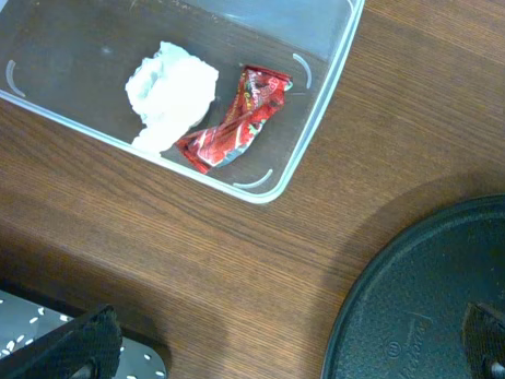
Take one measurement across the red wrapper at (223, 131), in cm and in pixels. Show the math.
Actual size ≈ 11.1 cm
Opposite edges: (193, 165), (278, 72)
Size in pixels = sqrt((278 - 193)^2 + (165 - 72)^2) = 126 px
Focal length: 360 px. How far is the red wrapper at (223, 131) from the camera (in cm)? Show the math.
Distance from the camera = focal length * actual size / size in pixels = 360 * 11.1 / 126 = 31.7 cm
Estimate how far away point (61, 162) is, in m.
0.322
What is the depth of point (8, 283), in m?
0.303
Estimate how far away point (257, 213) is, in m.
0.324
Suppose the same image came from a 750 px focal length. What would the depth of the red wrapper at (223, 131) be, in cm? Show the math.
Distance from the camera = focal length * actual size / size in pixels = 750 * 11.1 / 126 = 66.1 cm
